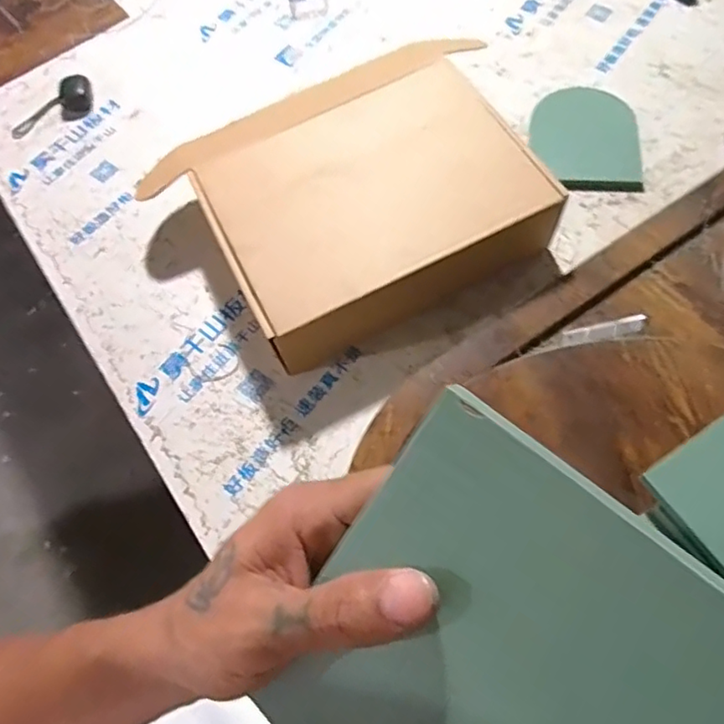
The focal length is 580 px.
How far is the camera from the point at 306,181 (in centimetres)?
70.1

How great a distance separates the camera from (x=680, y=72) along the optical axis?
866mm

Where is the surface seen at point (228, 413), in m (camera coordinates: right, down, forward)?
(-0.162, 0.063, 0.703)

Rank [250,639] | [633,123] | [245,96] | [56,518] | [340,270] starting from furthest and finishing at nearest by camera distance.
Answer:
[56,518] > [245,96] > [633,123] > [340,270] > [250,639]

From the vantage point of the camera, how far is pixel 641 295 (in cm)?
70.5

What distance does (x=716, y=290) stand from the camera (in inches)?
27.37

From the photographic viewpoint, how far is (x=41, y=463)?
155.6cm

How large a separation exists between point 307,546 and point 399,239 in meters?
0.500

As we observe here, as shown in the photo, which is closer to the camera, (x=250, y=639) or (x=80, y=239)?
(x=250, y=639)

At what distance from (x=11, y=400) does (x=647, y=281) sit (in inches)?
71.09

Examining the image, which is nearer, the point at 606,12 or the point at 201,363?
the point at 201,363

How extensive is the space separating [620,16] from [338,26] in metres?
0.456

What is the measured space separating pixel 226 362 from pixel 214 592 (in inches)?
21.35

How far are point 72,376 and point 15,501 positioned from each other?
36.4 centimetres

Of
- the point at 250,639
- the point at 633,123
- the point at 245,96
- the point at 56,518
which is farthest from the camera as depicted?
the point at 56,518

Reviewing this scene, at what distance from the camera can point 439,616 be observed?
0.187 m

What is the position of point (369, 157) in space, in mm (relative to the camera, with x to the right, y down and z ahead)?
(9, -253, 715)

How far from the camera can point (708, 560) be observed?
16.29 inches

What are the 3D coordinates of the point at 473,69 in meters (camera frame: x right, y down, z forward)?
(0.173, -0.452, 0.895)

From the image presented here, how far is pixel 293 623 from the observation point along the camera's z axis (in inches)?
7.47

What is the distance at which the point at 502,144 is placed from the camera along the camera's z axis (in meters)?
0.707

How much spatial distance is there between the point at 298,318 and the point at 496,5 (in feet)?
2.243

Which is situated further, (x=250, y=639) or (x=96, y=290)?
(x=96, y=290)
